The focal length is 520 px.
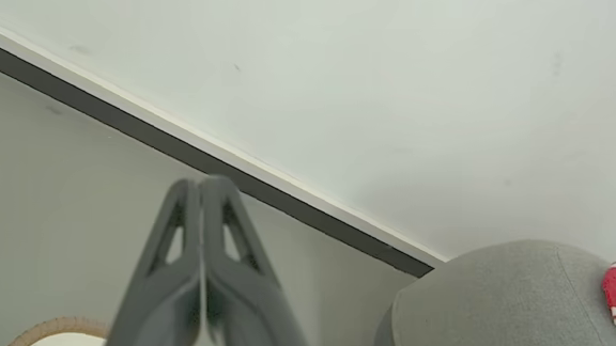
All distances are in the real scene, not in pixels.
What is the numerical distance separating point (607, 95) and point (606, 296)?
327 millimetres

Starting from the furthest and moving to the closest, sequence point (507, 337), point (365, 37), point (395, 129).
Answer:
point (395, 129) → point (365, 37) → point (507, 337)

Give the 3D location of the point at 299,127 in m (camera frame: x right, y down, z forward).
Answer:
(-0.013, -0.069, 0.808)

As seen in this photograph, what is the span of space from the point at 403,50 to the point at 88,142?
0.460 meters

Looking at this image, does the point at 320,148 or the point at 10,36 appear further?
the point at 320,148

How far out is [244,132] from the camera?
804 mm

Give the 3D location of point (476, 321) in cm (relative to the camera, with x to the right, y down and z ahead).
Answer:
(18.7, 17.0, 65.2)

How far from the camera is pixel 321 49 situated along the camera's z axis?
0.722 m

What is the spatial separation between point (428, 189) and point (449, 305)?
26.5 centimetres

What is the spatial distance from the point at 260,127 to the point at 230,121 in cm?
4.7

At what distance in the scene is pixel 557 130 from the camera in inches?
33.57

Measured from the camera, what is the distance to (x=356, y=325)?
2.847 feet

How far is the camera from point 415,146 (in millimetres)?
854

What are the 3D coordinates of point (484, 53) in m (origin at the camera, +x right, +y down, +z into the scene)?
(0.230, -0.160, 0.750)

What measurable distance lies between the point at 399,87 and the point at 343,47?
10.6 centimetres

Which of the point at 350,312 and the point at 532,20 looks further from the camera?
the point at 350,312

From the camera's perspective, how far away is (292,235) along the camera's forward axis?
90.3 cm

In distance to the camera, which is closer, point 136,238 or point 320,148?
point 136,238

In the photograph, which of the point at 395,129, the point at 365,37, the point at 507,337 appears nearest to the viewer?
the point at 507,337

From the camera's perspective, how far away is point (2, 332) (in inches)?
19.15

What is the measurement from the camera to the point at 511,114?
82.6 centimetres

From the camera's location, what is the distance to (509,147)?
86.9 cm

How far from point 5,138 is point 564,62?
754 mm
